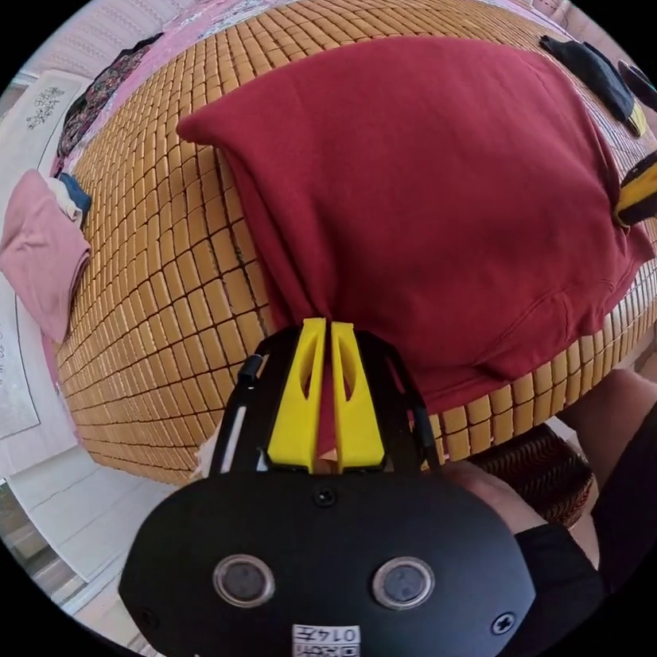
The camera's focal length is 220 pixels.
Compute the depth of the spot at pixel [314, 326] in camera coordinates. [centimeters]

approximately 11.7 centimeters

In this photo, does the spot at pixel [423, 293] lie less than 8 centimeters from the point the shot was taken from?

no

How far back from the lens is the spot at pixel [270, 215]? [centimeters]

approximately 14.6 centimeters

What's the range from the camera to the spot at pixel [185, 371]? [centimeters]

approximately 21.1 centimeters

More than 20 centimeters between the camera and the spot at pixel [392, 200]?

no

